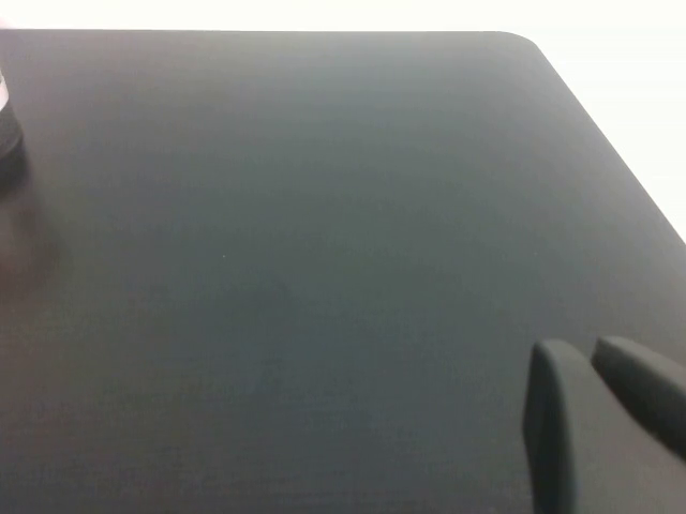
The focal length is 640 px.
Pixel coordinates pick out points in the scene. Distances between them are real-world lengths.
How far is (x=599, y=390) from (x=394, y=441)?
17.9 cm

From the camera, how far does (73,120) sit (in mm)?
410

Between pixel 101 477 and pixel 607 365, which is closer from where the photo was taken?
pixel 607 365

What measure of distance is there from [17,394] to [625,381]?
238 mm

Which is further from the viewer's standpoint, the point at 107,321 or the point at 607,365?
the point at 107,321

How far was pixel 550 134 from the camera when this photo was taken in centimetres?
47.1

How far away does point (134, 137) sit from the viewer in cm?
40.5

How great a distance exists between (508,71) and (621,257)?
0.770 ft

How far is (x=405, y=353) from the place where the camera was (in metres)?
0.299

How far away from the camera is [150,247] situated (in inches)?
13.09

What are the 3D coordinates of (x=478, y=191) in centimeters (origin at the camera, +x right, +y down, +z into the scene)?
(9.1, -4.6, 40.6)

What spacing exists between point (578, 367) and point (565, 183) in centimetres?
34.9

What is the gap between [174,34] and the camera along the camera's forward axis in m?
0.521

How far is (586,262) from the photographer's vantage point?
0.365m

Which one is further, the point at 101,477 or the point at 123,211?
the point at 123,211

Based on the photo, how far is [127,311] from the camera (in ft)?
0.981

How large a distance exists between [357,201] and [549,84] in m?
0.251

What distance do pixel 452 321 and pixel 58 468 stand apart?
7.25 inches

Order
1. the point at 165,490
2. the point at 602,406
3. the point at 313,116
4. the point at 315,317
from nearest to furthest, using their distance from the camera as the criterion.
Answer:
the point at 602,406
the point at 165,490
the point at 315,317
the point at 313,116

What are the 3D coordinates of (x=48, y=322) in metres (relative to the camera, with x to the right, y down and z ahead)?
(-0.127, 0.026, 0.289)

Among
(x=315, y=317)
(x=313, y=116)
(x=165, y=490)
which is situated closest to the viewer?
(x=165, y=490)

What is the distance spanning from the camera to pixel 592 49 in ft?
1.920

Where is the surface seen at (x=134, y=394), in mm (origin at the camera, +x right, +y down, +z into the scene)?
(-82, 54, 266)
